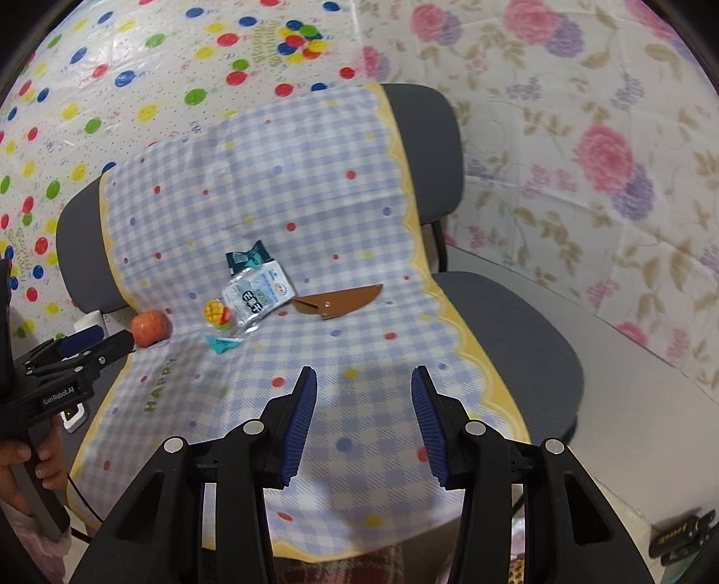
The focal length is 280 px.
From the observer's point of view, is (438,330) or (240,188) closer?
(438,330)

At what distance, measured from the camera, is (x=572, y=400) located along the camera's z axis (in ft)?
0.733

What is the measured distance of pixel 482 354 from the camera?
0.294 m

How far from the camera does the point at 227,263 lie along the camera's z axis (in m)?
0.432

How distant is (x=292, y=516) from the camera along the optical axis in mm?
195

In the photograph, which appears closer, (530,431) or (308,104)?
(530,431)

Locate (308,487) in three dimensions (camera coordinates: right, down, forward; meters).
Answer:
(-0.046, 0.155, 0.198)

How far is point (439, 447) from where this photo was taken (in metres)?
0.075

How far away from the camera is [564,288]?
0.434 metres

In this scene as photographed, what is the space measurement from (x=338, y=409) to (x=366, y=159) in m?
0.377

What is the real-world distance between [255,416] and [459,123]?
63.7 centimetres

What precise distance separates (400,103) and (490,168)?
226mm

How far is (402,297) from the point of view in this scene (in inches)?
16.96

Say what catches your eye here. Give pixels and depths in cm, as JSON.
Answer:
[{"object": "chair", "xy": [516, 324], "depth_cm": 32.4}, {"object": "brown leather pouch", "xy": [339, 301], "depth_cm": 42.6}, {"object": "apple", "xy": [150, 328], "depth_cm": 40.7}, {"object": "dark teal wrapper", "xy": [247, 261], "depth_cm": 42.9}, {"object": "white-blue packet", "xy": [260, 292], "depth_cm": 40.7}]

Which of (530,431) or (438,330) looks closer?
(530,431)

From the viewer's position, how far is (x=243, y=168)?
0.386 m

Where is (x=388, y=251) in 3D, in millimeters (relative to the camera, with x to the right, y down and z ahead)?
(46, -95, 475)

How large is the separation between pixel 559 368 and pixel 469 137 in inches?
19.00
